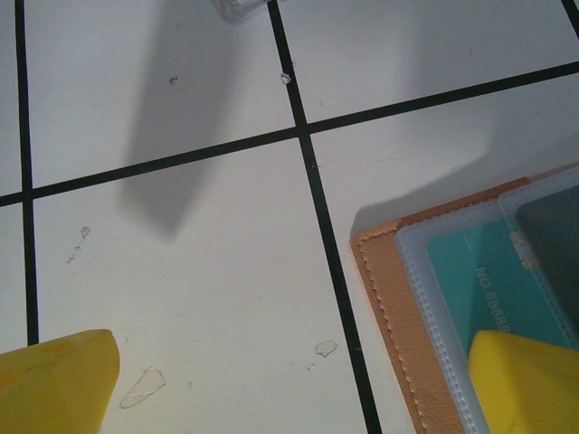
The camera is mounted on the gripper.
farther target (the teal credit card near (475, 280), the spot at (508, 417)) - The teal credit card near (475, 280).
farther from viewpoint the spot at (71, 376) vs the spot at (543, 136) - The spot at (543, 136).
estimated depth of the spot at (281, 308) - 4 inches.
the spot at (138, 393) observed depth - 4 inches.
distance from camera to the spot at (127, 338) - 4 inches.
